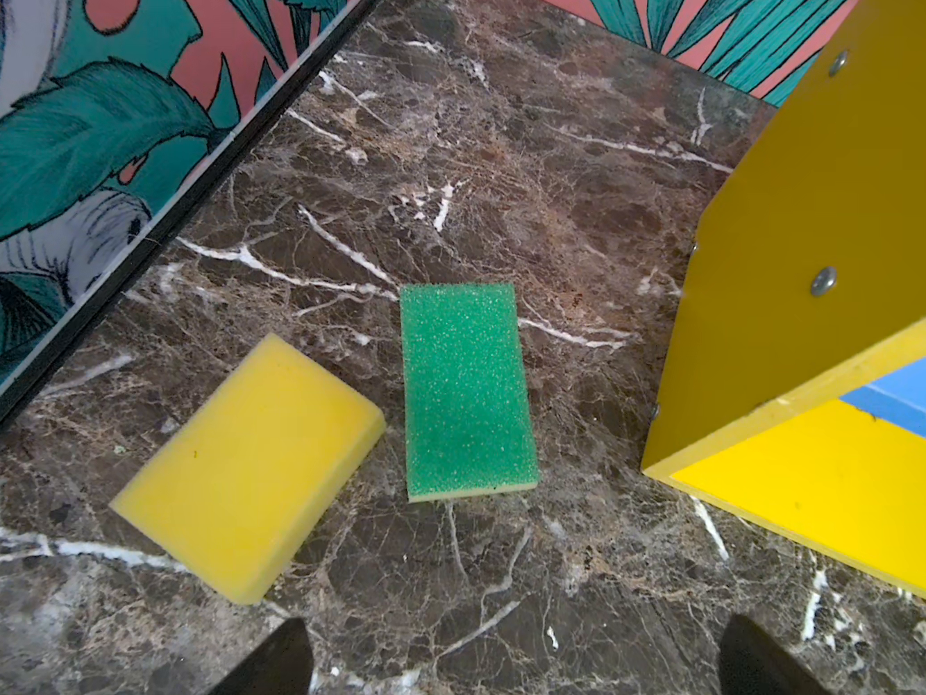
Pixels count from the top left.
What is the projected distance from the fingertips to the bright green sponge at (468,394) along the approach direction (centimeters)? Roughly 16.4 centimeters
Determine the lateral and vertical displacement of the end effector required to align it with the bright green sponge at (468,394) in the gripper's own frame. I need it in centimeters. Left by 2.1 centimeters, down by 3.6 centimeters
